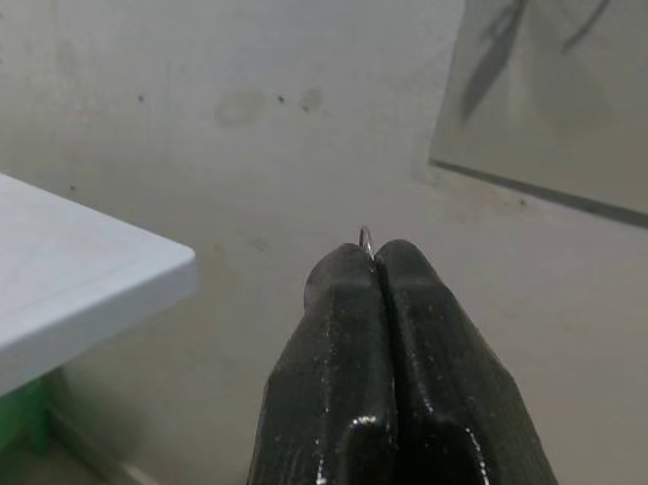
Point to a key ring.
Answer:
[365, 234]

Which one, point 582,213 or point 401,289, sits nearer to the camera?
point 401,289

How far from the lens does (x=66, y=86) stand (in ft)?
2.468

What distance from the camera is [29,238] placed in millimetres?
488

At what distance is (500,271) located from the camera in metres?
0.439

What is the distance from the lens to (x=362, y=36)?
0.447m

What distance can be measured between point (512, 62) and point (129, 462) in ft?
3.023

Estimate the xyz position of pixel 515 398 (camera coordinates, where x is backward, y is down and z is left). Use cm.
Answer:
(-6.3, 2.0, -2.5)

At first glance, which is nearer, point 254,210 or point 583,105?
point 583,105

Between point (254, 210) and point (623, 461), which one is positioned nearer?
point (623, 461)

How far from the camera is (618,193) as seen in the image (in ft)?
1.214

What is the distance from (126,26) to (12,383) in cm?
47.1

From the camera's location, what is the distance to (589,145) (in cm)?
37.1

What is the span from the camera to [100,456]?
0.957 m

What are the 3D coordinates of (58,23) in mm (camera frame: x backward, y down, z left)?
(-718, -323, 392)

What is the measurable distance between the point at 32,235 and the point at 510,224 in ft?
1.522

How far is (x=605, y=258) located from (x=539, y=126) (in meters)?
0.118

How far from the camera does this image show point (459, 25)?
39.8 cm
